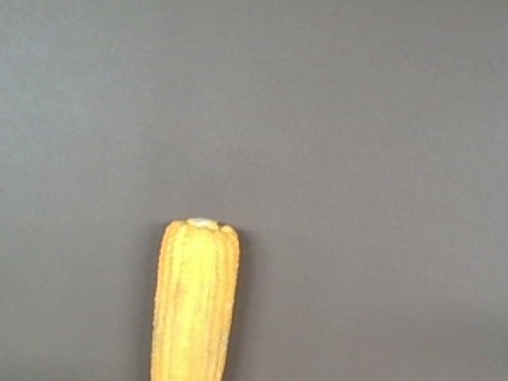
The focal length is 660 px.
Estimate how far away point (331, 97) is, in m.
0.439
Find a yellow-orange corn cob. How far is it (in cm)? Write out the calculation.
Position in the image: (200, 249)
Edge pixels: (153, 330), (227, 339)
Apparent size = √((227 − 153)² + (339 − 330)²) = 75 px
Real size ≈ 4.7 cm
Depth = focal length × real size ÷ apparent size = 660 × 4.7 ÷ 75 = 41.4 cm
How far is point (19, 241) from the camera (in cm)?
44.8
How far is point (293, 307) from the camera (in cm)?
45.8
